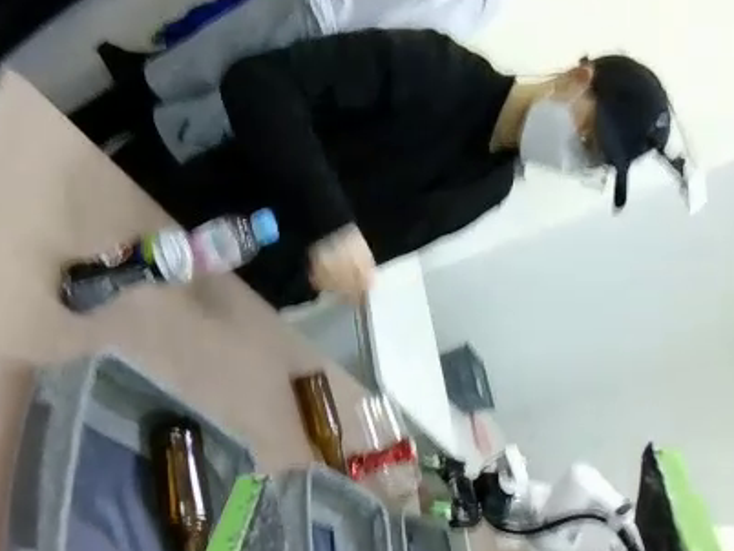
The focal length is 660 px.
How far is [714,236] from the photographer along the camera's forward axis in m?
2.731

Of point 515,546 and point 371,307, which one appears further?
point 515,546

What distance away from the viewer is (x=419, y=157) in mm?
1032

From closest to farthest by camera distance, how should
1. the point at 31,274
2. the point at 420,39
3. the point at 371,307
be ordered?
the point at 31,274
the point at 420,39
the point at 371,307

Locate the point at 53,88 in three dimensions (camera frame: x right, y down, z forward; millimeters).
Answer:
(-1059, -648, 2022)

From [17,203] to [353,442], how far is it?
2.569 ft

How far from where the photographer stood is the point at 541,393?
12.181 ft

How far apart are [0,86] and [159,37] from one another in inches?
76.27

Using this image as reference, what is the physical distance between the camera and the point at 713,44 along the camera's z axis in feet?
6.867

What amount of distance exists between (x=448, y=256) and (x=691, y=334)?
1691 mm

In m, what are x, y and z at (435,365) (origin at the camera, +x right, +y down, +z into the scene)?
(0.215, 0.281, 2.044)

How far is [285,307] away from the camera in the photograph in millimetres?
1165

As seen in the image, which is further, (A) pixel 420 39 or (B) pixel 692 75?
(B) pixel 692 75

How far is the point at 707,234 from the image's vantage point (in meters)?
2.710

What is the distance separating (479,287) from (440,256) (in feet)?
0.901

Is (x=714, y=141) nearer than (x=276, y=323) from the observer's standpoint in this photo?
No

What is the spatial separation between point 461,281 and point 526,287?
0.316 meters

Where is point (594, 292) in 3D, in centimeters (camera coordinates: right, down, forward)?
(106.1, 7.5, 296.6)

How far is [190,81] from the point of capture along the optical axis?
4.897ft

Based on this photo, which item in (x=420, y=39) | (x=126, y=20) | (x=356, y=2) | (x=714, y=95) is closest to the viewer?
(x=420, y=39)

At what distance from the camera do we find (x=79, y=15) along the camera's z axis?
2.285 meters

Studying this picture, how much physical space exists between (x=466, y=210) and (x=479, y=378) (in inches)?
56.70

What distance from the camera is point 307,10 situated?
1374mm
